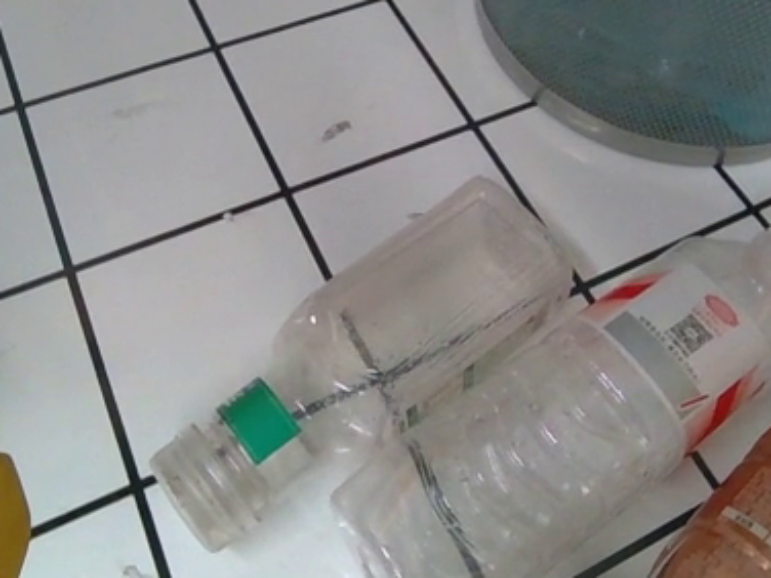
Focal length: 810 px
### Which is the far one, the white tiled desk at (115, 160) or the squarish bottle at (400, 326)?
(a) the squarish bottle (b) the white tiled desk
b

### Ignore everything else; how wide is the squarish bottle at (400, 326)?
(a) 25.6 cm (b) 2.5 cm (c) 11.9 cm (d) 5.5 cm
d

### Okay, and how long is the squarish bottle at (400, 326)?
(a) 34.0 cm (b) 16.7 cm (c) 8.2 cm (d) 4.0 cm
b

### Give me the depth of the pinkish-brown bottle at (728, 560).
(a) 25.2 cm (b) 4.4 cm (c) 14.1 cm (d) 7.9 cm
a

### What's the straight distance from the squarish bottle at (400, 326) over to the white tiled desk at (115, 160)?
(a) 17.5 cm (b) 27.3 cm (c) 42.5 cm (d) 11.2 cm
a

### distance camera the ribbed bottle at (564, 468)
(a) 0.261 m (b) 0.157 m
a

